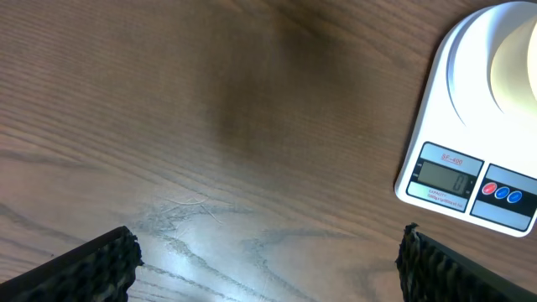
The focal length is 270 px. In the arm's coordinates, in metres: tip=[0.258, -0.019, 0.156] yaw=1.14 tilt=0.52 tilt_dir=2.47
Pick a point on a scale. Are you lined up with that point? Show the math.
Scale: at (466, 177)
Going straight down, the gripper lands at: (246, 194)
Offset right in the picture ≈ 0.214 m
Offset up in the picture ≈ 0.018 m
Picture right, in the arm's axes = (cos(yaw), sin(yaw)) = (cos(1.14), sin(1.14)) = (0.418, 0.909)
Picture up, in the arm's axes = (-sin(yaw), cos(yaw)) = (-0.909, 0.418)
Move = offset right * picture right + offset up * picture up = 0.214 * (0.418, 0.909) + 0.018 * (-0.909, 0.418) = (0.073, 0.202) m
Target = tip + move = (0.258, -0.019) + (0.073, 0.202) = (0.331, 0.183) m
Distance to move = sqrt(0.073^2 + 0.202^2) = 0.215 m
Lined up (within 0.02 m)? 0.215 >= 0.02, so no
